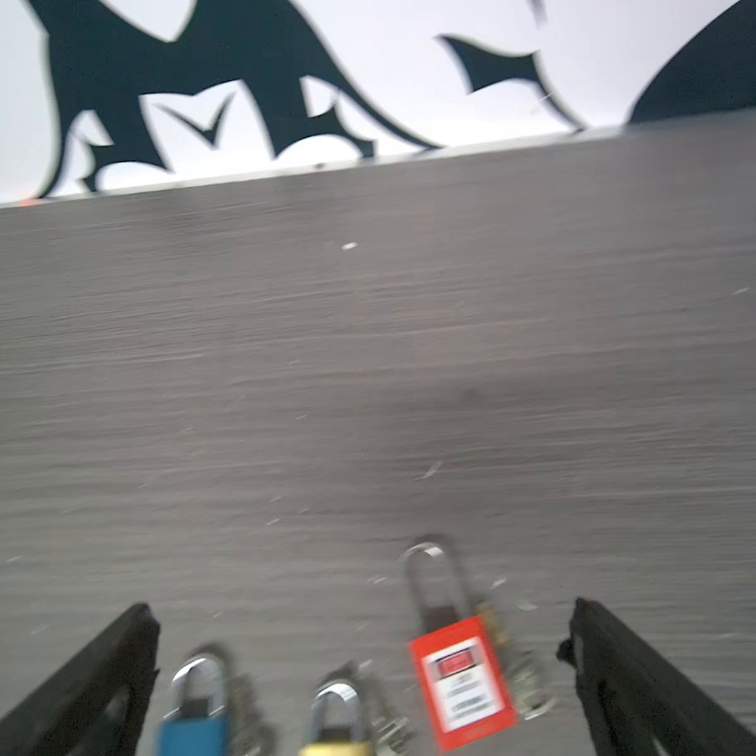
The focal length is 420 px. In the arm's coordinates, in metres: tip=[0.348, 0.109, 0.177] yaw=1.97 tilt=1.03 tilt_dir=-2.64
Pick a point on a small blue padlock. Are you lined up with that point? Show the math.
Small blue padlock: pixel (194, 733)
Where the gripper would land if lowered vertically: (411, 644)
Error right in the image ~ -0.116 m
Error up in the image ~ -0.036 m
Image right, in the arm's axes = (cos(yaw), sin(yaw)) = (cos(1.97), sin(1.97)) = (-0.389, 0.921)
Image up, in the arm's axes = (-sin(yaw), cos(yaw)) = (-0.921, -0.389)
Move = error right * image right + error up * image up = -0.116 * (-0.389, 0.921) + (-0.036) * (-0.921, -0.389) = (0.078, -0.093) m
New position = tip + move = (0.348, 0.109) + (0.078, -0.093) = (0.426, 0.016) m
Distance to move = sqrt(0.078**2 + (-0.093)**2) = 0.121 m
Lined up (within 0.02 m)? 0.121 >= 0.02, so no
